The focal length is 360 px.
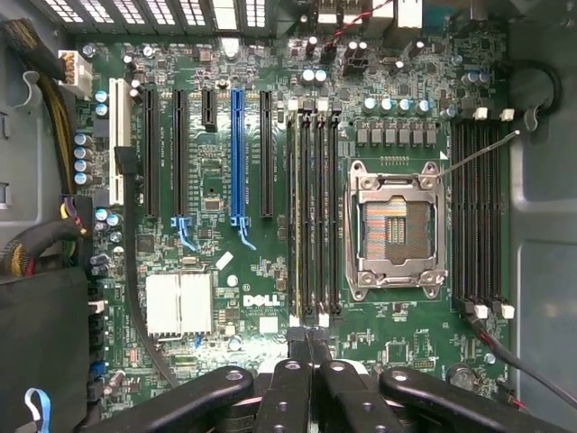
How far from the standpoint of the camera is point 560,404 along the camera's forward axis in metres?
0.230

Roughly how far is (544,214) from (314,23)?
21.1cm

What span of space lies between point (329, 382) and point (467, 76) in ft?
0.839

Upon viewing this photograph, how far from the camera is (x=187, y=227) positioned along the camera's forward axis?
0.254 meters

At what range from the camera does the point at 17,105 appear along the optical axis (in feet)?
0.655

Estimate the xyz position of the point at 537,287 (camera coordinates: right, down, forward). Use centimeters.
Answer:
(17.6, 4.7, 24.7)

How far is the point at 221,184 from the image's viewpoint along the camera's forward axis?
25.6 centimetres

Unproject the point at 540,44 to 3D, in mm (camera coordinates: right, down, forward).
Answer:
(175, -122, 242)

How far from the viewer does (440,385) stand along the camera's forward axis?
9.6cm

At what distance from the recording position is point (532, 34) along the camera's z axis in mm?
248

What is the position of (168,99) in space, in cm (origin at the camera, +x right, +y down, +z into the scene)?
(-8.6, -8.7, 25.4)

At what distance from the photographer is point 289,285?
25.8cm

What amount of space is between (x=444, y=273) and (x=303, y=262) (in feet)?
0.346

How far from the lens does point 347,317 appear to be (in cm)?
26.3

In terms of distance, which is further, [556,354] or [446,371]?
[446,371]

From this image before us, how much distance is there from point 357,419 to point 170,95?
243 mm

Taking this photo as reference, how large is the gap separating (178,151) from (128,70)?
0.227 ft

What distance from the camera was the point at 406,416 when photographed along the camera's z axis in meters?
0.095

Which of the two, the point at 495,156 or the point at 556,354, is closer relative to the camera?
the point at 556,354

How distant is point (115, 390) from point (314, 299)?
15.4 centimetres
